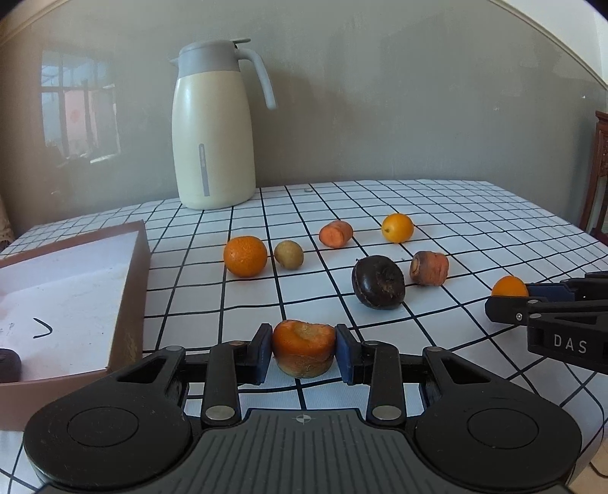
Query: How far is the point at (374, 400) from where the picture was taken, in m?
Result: 0.067 m
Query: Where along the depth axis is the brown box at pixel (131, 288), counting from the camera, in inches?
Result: 6.9 in
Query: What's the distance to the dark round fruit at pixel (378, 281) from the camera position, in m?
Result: 0.197 m
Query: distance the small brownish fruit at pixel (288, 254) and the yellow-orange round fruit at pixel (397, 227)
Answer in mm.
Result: 123 mm
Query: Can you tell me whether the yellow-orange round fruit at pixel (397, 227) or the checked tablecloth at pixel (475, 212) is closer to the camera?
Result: The yellow-orange round fruit
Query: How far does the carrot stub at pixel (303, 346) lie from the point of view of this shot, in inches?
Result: 5.1 in
